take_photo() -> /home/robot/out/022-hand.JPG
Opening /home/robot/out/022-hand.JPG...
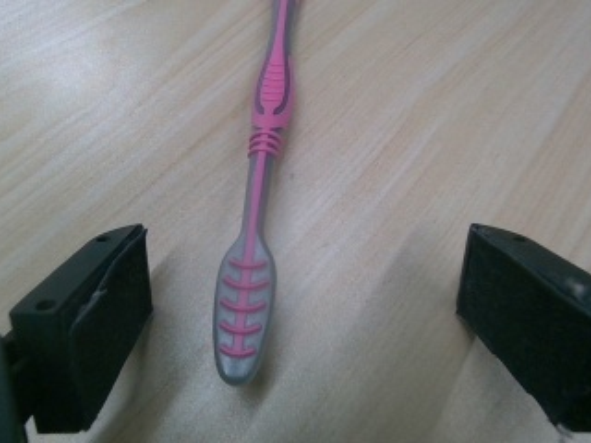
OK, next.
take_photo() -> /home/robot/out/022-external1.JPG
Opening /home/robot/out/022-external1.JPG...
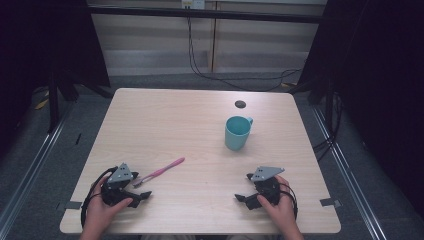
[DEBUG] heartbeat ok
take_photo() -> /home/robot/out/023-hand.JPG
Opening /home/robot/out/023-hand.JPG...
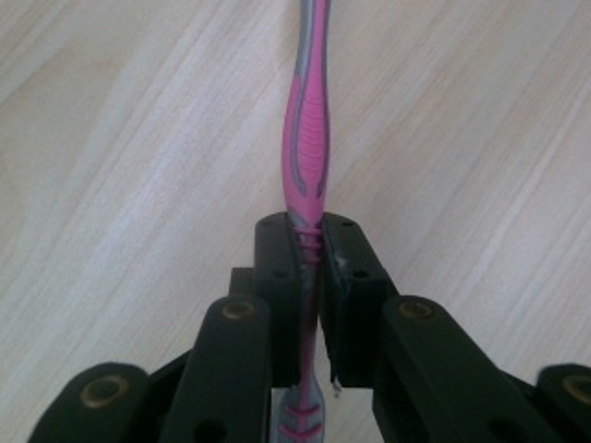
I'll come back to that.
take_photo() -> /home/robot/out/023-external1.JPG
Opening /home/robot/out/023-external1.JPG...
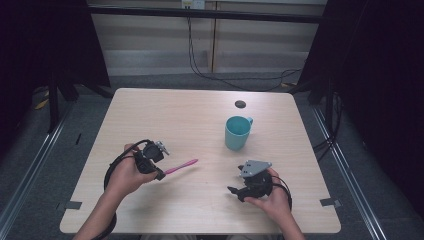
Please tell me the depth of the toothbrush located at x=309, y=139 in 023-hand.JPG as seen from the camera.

9.5 cm

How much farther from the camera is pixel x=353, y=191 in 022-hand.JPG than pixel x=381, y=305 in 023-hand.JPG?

4.6 cm

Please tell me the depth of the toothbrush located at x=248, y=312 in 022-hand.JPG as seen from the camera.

8.8 cm

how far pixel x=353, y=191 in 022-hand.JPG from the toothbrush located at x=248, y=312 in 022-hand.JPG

5.5 cm

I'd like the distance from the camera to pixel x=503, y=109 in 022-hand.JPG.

14.5 cm

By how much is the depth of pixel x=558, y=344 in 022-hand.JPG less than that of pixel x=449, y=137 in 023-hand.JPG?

9.5 cm

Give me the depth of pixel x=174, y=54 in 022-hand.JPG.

15.1 cm

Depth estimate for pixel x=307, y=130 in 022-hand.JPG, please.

13.5 cm

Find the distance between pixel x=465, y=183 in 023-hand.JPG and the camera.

16.4 cm

